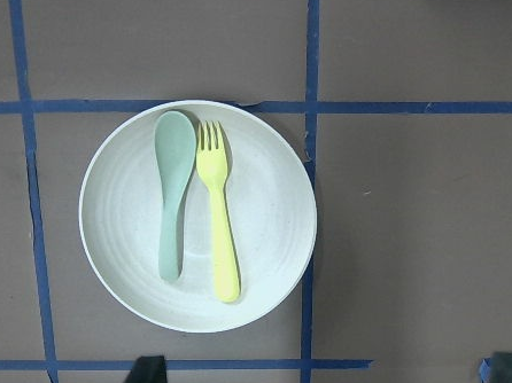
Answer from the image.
Q: Do you know how wide the plate is (cm)? Reply in plain English.
A: For the plate, the width is 19.5 centimeters.
Q: Give me the range from the camera to the plate. (Unit: cm) Reply in plain English.
A: By my estimate, the plate is 46.9 centimeters from the camera.
Q: Depth reading at the fork (cm)? Reply in plain English.
A: Along the camera's viewing axis, the fork is 44.3 centimeters out.
